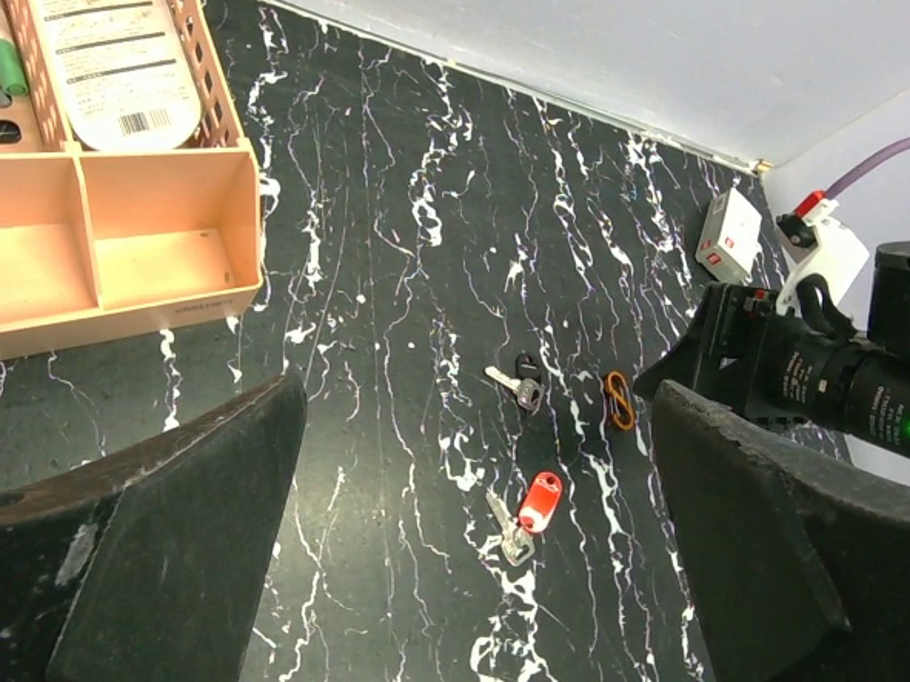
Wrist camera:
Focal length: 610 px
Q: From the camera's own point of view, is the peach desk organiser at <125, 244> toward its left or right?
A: Left
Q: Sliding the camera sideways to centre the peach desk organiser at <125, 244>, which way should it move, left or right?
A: Left
